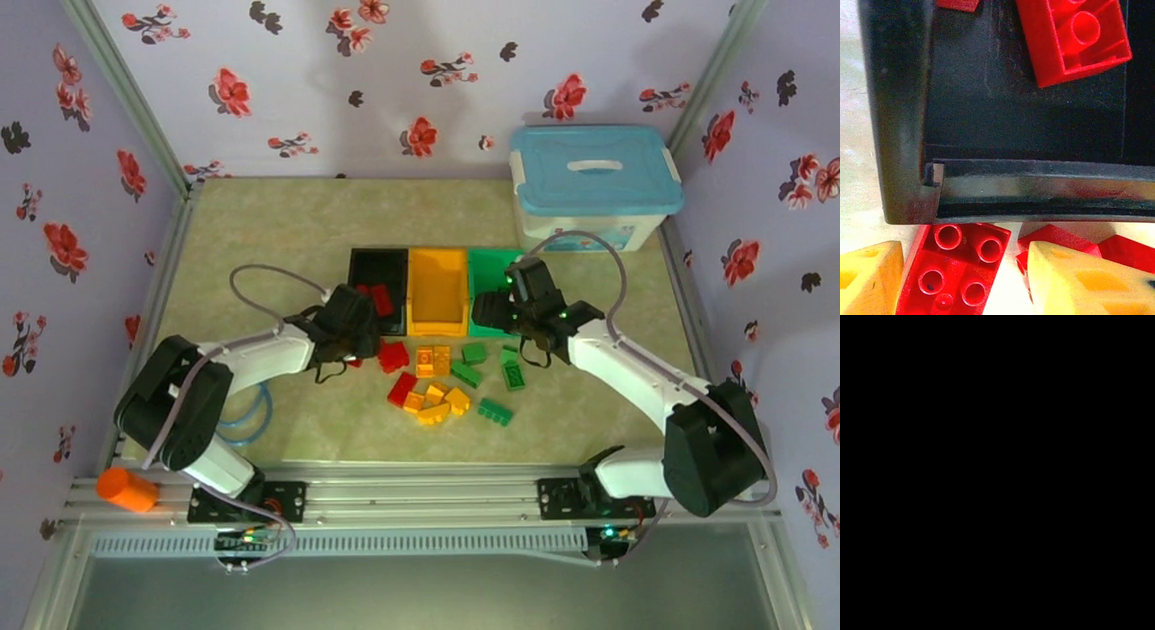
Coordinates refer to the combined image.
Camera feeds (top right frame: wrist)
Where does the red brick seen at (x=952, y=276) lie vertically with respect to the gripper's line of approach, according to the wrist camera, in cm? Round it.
down by 1 cm

